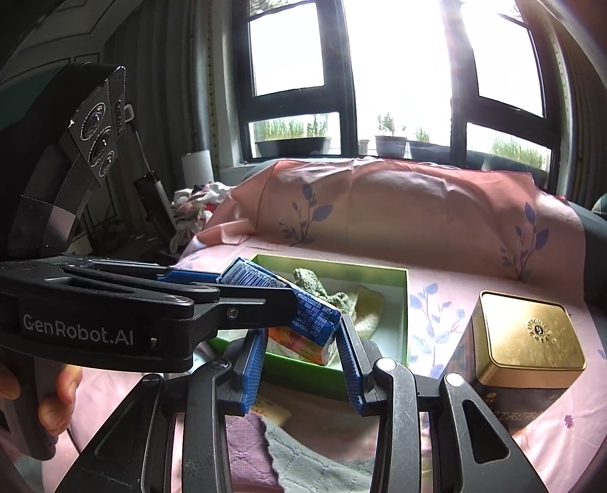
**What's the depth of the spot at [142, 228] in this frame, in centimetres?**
It's about 193.0 centimetres away.

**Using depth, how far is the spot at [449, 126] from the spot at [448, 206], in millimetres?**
Just about 818 millimetres.

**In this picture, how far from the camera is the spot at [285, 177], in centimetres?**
Maybe 64.6 centimetres.

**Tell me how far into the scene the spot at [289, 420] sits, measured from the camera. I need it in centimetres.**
Roughly 22.4 centimetres from the viewpoint.

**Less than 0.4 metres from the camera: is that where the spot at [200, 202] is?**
No.

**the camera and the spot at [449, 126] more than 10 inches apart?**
Yes.

